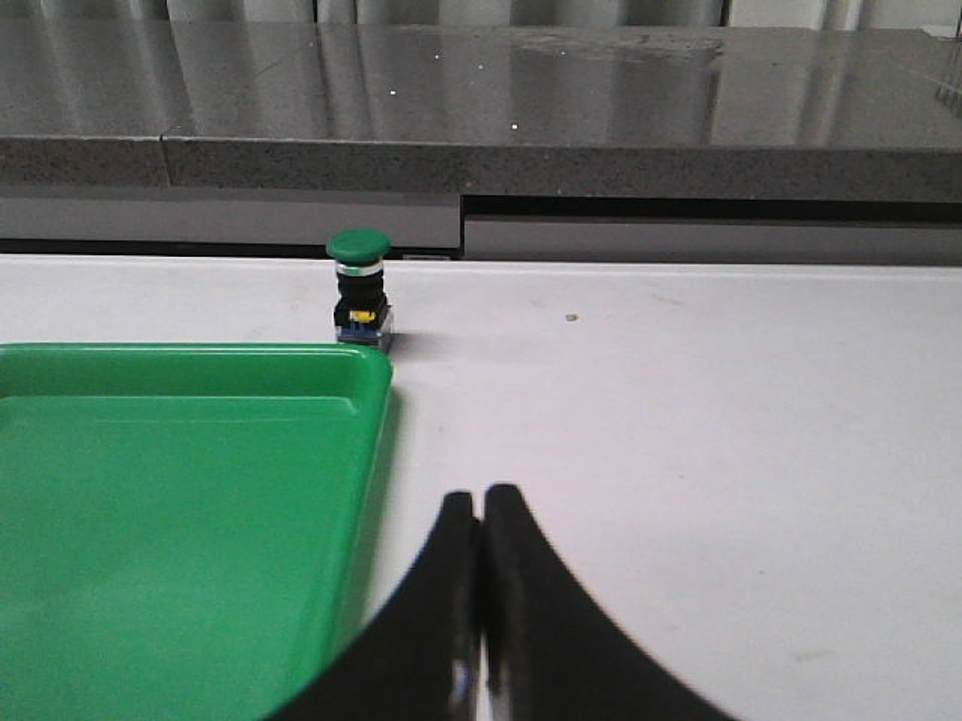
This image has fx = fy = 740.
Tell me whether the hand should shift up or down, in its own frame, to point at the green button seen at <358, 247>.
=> down
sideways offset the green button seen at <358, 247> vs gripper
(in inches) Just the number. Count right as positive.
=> -3.0
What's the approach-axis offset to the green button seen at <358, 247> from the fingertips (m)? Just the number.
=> 0.333
